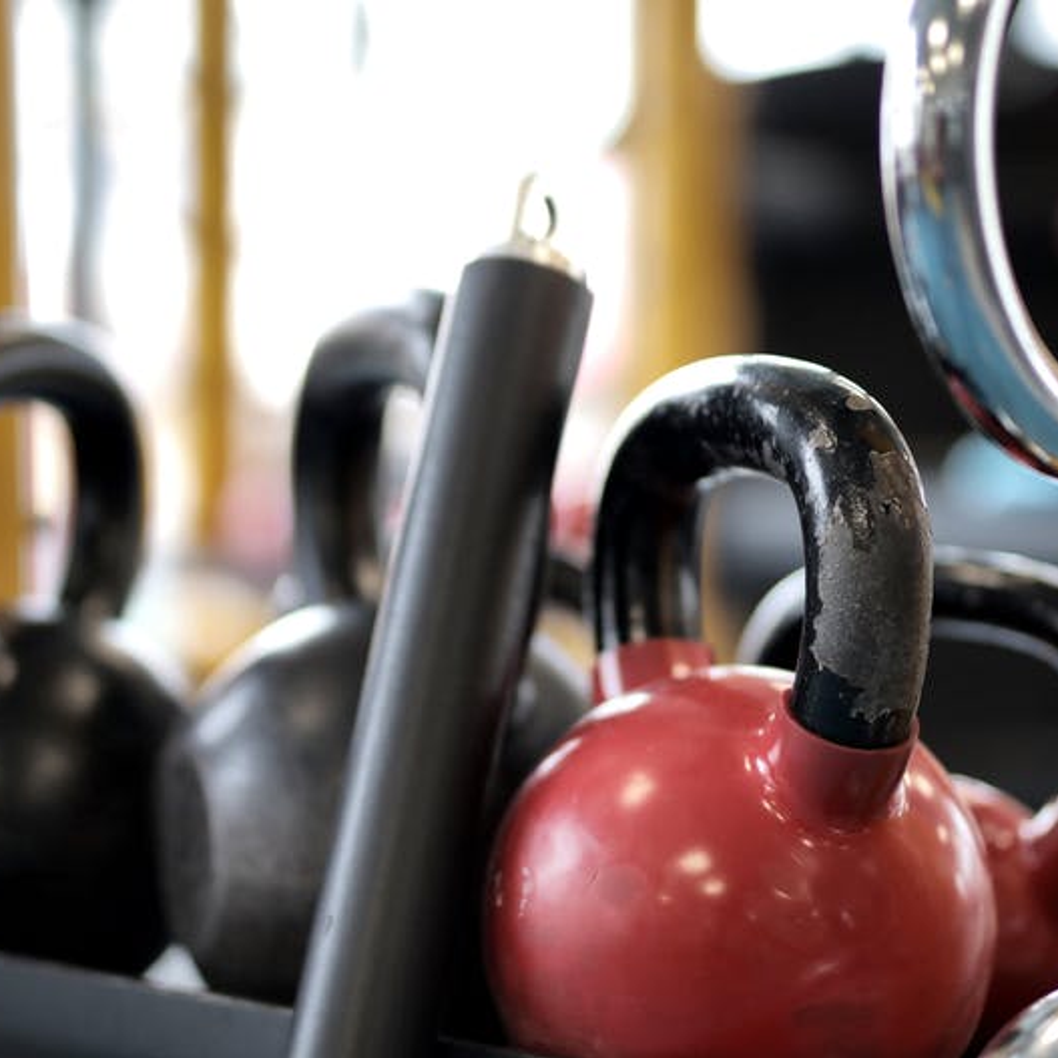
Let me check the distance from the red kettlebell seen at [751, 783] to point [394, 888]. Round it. Around 13 cm
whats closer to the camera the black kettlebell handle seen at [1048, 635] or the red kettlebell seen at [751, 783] The red kettlebell
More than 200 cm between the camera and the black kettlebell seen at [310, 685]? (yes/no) No
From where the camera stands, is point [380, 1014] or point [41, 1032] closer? Point [380, 1014]
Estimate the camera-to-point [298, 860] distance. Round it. Around 117 cm
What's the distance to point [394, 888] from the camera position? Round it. Around 103 cm
